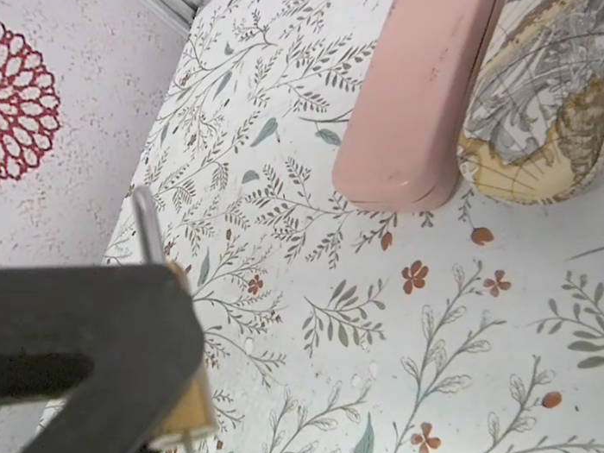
Q: Between pixel (44, 160) and pixel (567, 198), which is at greater depth?
A: pixel (44, 160)
Q: Is pixel (7, 39) or is pixel (123, 3) the farther one from the camera?
A: pixel (123, 3)
Q: Work out how far pixel (335, 361) is from the camera's viewpoint. Round it.
A: around 33 cm
Q: What depth does the camera see pixel (333, 287) at? Round it.
A: around 36 cm
Q: How far would I have to move to get from pixel (333, 287) to pixel (567, 198) in a straight line? Round it.
A: around 14 cm
Q: Find the depth of pixel (467, 210). Round it.
A: around 32 cm
